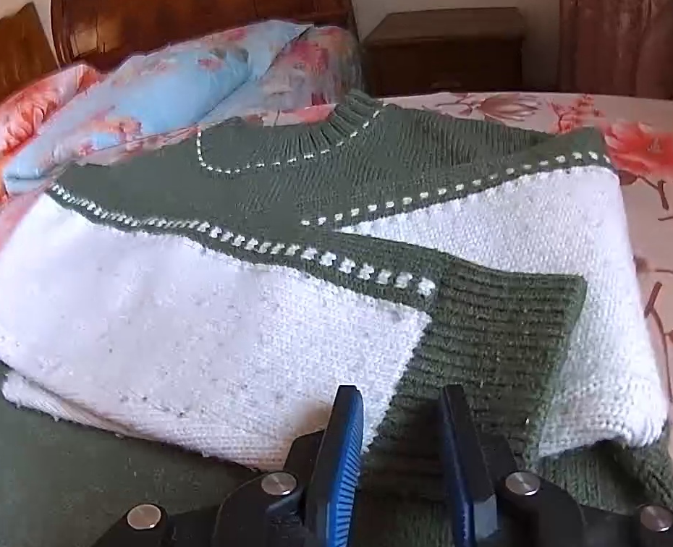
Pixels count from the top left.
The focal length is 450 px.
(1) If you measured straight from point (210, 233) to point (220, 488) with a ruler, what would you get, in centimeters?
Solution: 13.0cm
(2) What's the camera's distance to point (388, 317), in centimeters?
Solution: 15.4cm
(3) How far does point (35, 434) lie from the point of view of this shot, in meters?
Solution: 0.167m
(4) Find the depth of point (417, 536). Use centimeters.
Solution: 11.1cm
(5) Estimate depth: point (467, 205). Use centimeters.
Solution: 18.5cm
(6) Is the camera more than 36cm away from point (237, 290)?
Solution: no
